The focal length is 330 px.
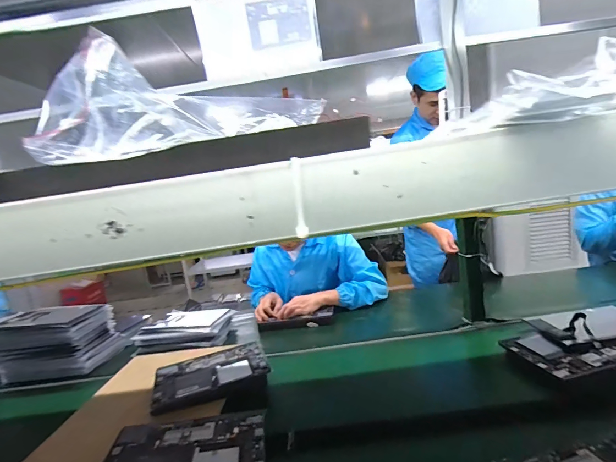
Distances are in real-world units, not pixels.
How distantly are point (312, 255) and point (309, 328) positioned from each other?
292 mm

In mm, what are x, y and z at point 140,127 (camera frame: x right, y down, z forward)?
(-133, -82, 263)

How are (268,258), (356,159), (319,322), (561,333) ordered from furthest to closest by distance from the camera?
(268,258)
(319,322)
(561,333)
(356,159)

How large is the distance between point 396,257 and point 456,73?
7.176 ft

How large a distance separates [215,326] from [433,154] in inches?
36.82

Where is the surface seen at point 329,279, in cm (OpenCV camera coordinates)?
(8.0, 18.1, 124.6)

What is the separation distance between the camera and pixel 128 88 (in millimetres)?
266

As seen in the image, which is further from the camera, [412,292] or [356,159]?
[412,292]

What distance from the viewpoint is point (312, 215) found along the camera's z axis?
213mm

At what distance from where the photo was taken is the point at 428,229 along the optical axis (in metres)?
1.406

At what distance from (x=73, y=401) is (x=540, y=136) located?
1222mm

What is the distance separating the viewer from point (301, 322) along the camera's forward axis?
3.526 ft

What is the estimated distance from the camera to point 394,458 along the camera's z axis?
62.1cm

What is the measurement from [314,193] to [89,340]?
3.529ft

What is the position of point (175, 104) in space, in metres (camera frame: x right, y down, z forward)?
(-0.139, -0.132, 0.346)

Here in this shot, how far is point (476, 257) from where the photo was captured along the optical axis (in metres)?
0.858

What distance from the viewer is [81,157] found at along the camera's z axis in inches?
10.30

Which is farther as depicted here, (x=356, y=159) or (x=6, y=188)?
(x=6, y=188)

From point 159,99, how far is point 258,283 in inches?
43.75

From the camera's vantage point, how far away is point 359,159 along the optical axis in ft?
0.684

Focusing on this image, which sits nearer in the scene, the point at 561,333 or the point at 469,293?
the point at 561,333

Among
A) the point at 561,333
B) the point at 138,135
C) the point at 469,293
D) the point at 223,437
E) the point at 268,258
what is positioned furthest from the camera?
the point at 268,258

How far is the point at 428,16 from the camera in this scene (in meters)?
0.871
